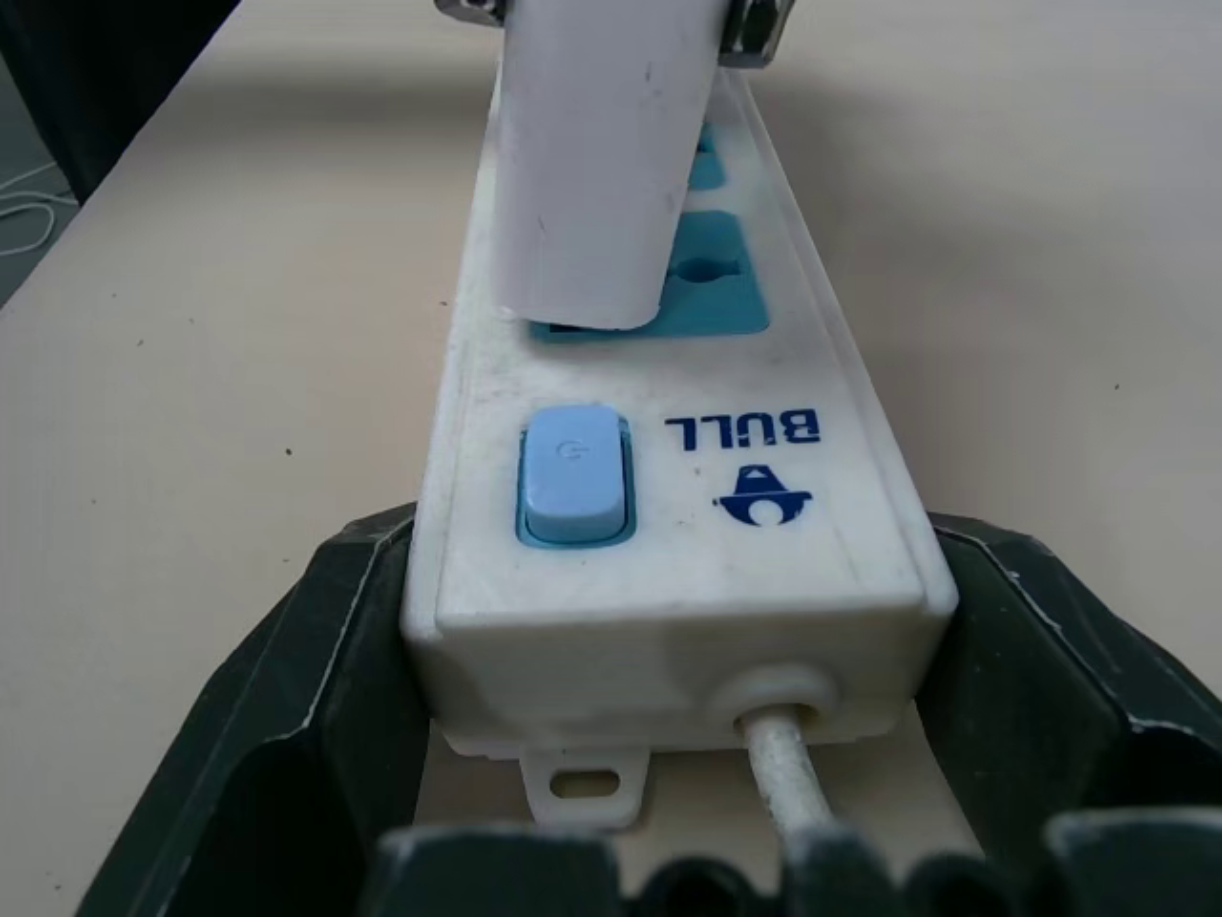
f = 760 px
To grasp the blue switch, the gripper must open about 1.1cm.
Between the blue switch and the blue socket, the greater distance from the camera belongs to the blue socket.
